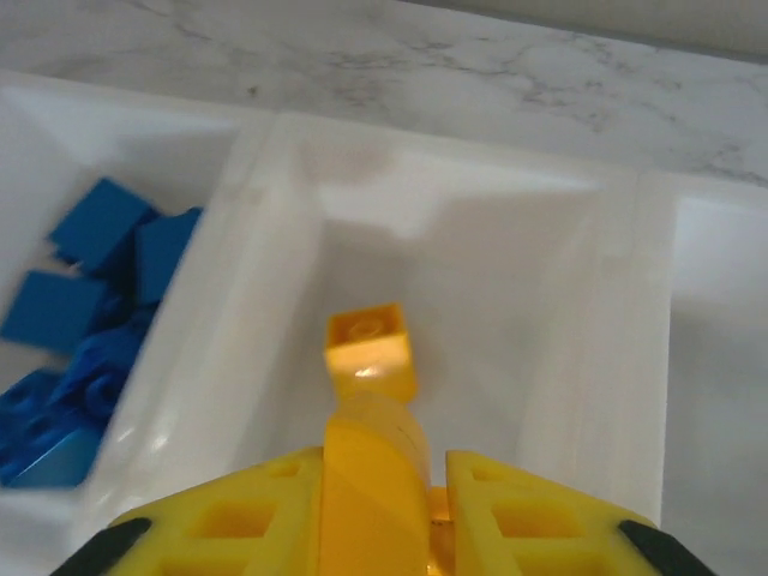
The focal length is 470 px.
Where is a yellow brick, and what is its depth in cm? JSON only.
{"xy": [373, 450], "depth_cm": 8.2}
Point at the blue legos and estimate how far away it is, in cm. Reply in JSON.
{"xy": [84, 324], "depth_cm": 19.0}
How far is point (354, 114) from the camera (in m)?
0.26
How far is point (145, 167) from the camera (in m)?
0.21
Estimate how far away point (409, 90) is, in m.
0.27
